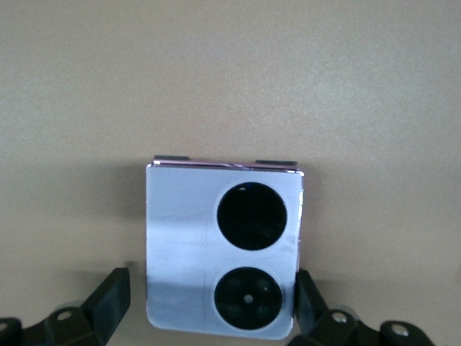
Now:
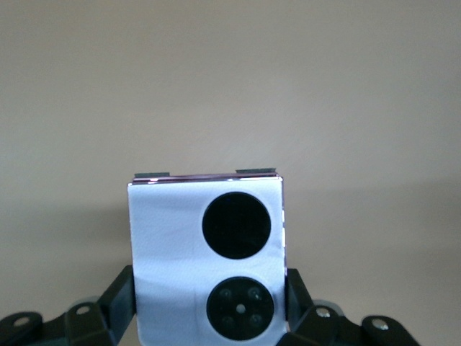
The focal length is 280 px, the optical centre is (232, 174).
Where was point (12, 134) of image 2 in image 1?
out of view
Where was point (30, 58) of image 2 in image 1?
out of view
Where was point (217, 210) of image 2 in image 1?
moved
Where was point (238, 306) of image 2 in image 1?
moved
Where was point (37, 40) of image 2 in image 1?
out of view
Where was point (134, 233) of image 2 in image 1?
moved
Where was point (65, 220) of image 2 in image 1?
[81, 30]
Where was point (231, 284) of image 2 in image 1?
moved
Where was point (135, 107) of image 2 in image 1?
out of view
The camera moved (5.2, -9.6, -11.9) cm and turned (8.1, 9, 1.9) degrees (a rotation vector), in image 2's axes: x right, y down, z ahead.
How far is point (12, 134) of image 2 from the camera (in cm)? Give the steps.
Same point in image 1: out of view, so can't triangulate
Depth by eye ≈ 26.1 cm
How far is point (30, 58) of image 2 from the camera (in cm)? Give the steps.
Same point in image 1: out of view, so can't triangulate
Depth by eye ≈ 26.6 cm
